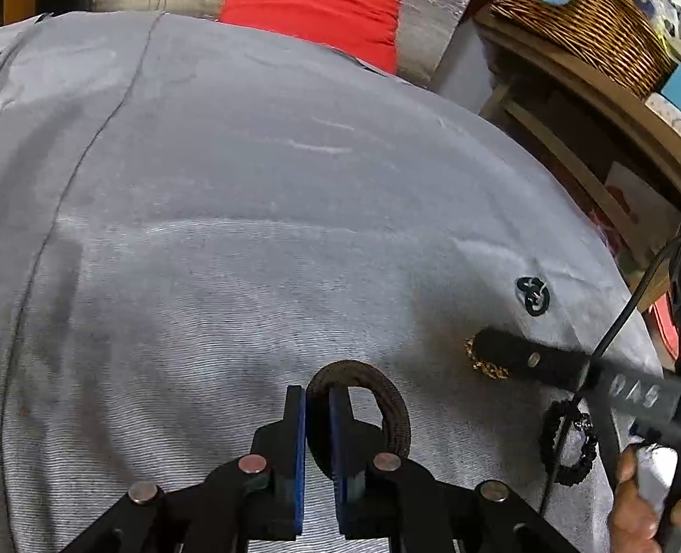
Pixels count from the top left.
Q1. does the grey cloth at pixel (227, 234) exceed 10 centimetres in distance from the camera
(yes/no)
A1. yes

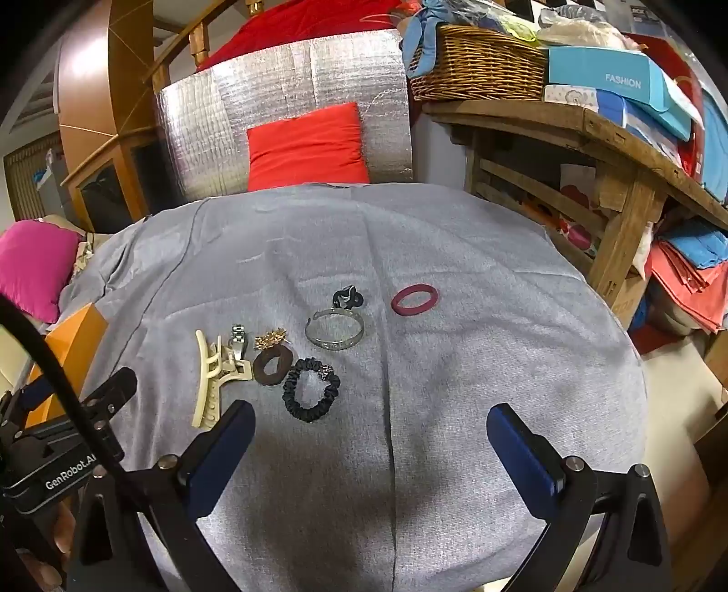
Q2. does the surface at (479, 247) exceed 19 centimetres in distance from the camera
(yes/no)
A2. yes

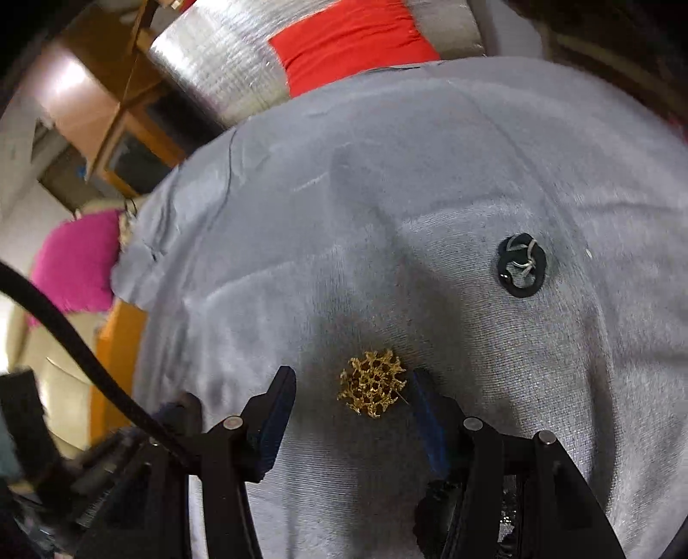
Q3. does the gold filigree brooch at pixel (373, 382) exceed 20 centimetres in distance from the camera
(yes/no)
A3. no

